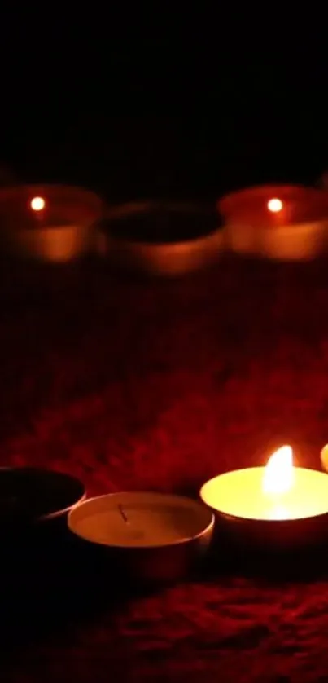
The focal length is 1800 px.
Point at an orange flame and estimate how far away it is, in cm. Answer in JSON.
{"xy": [279, 472], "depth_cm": 49.1}
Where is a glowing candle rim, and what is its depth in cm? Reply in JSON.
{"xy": [147, 502], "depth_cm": 49.1}
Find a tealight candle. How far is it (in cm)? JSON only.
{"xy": [145, 531], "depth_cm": 48.0}
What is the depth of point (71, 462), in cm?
53.3
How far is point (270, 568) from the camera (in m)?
0.474
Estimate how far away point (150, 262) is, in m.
0.651
